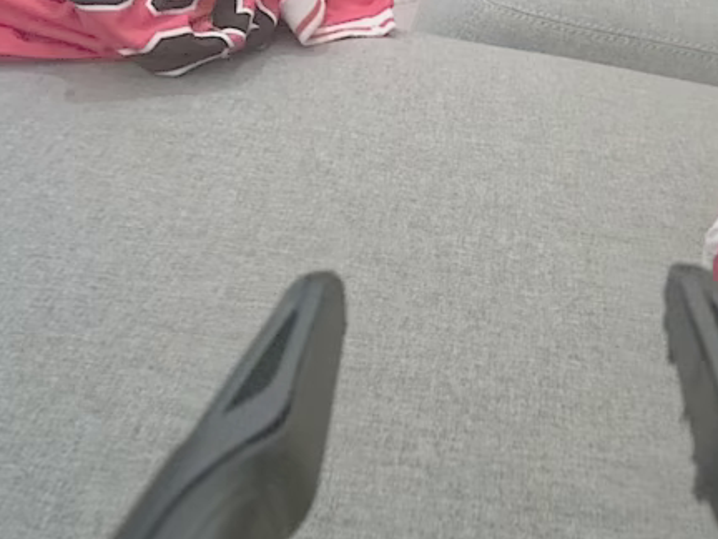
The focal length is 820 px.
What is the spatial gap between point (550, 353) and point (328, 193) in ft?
0.352

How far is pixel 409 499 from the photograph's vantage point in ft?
0.706

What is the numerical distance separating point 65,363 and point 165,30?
0.573 feet

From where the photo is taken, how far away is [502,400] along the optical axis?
23.9 centimetres

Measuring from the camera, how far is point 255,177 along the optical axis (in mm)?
318

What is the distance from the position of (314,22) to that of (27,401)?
0.248m

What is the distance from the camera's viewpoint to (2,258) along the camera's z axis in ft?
0.913

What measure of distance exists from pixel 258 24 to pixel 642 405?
0.875 ft

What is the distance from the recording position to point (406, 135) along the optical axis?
34.9cm

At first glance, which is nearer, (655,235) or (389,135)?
(655,235)

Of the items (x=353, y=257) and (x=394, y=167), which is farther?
(x=394, y=167)

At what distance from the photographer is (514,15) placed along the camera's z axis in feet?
2.008

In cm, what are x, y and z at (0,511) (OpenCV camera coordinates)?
(-8.4, 5.7, 21.2)

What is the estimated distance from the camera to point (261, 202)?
12.04 inches

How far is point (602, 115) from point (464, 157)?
0.092 m

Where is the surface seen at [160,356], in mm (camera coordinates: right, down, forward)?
(-56, 25, 248)

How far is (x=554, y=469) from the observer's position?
222mm

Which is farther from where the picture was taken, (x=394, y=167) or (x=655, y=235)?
(x=394, y=167)

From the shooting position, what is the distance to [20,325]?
25.7 centimetres

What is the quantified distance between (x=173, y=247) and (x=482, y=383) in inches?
4.46

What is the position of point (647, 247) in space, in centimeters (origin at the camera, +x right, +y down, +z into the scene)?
(10.9, -0.8, 29.7)
